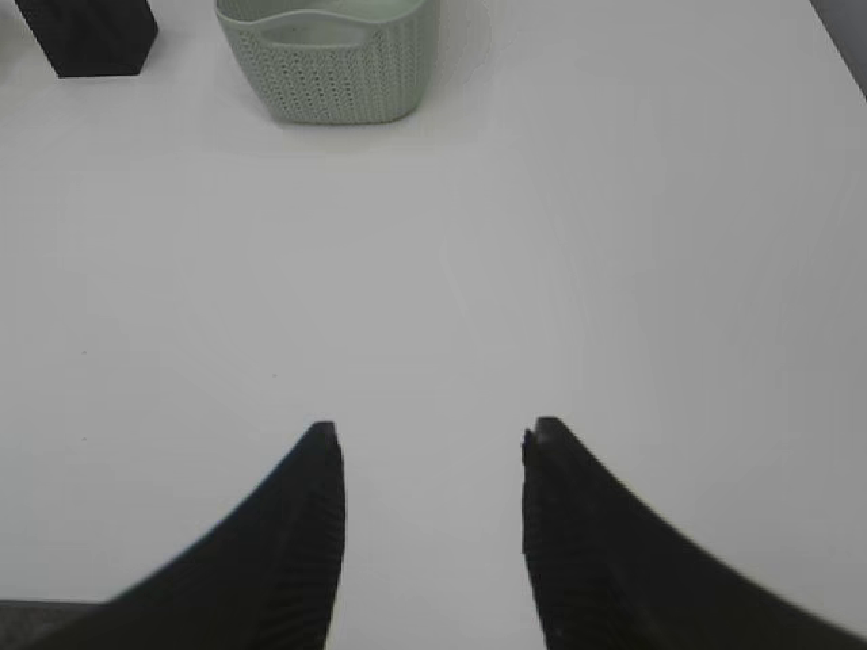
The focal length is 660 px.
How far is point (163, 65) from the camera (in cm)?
57.3
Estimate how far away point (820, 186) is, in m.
0.45
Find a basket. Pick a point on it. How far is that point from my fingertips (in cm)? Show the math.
Where the fingertips would meet: at (429, 438), depth ≈ 12.1 cm
Basket: at (328, 57), depth ≈ 45.0 cm
Ahead = object depth - fingertip depth = 45.0 - 12.1 = 32.9 cm
Right of the fingertips ≈ -7.2 cm
Down from the fingertips ≈ -18.9 cm
Distance = sqrt(ahead^2 + right^2 + down^2) = sqrt(32.9^2 + (-7.2)^2 + (-18.9)^2) = 38.6 cm
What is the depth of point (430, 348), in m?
0.39
